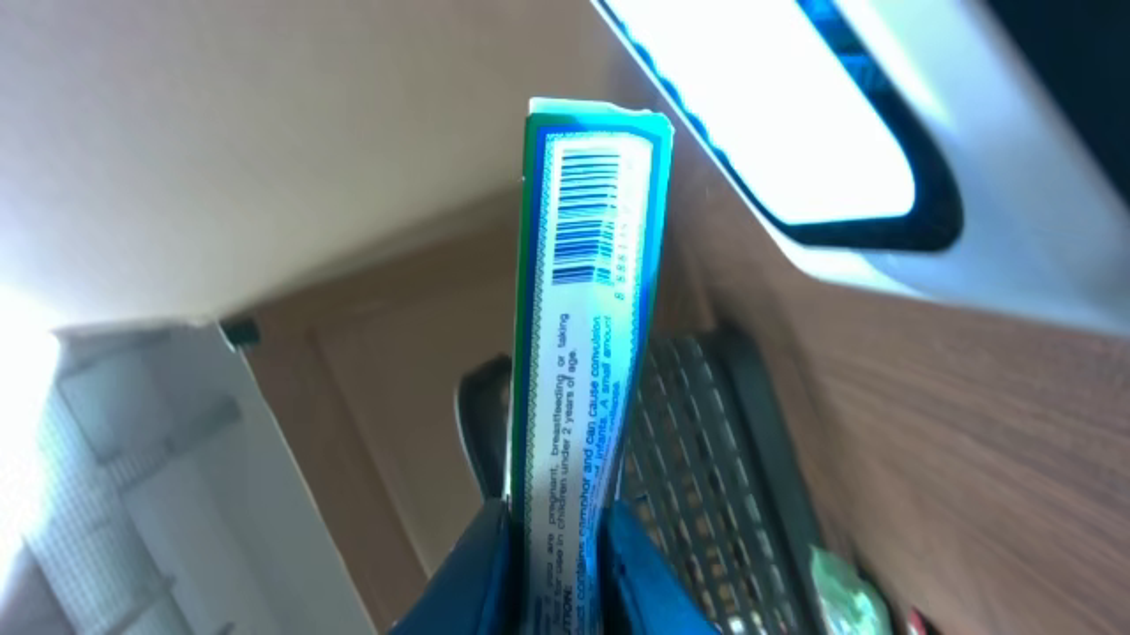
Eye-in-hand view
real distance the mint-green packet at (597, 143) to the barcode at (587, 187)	0.2 inches
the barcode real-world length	0.7 inches
